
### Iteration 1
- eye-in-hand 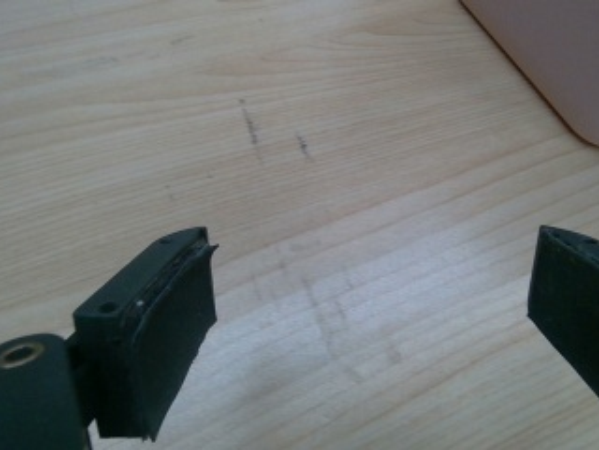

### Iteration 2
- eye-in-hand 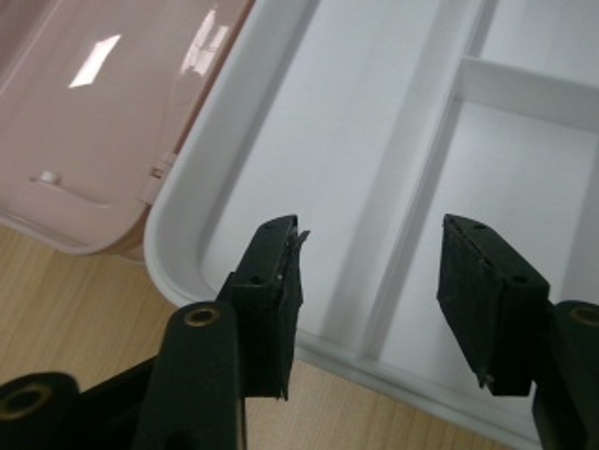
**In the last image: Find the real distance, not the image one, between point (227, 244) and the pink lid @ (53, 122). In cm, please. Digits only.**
12.7

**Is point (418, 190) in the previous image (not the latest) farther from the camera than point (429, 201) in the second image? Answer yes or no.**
yes


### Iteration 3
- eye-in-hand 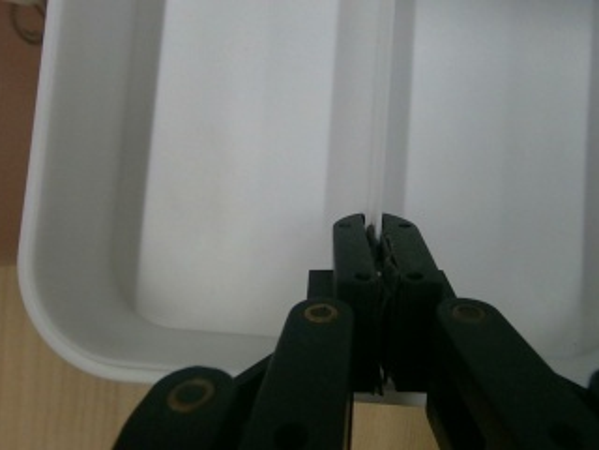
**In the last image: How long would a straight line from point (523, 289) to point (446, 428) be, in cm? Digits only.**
12.3

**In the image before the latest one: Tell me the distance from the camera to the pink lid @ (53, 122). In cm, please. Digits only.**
21.3

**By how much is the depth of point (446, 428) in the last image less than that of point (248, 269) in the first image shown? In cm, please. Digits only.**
9.7

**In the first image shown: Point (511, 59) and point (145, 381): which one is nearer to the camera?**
point (145, 381)

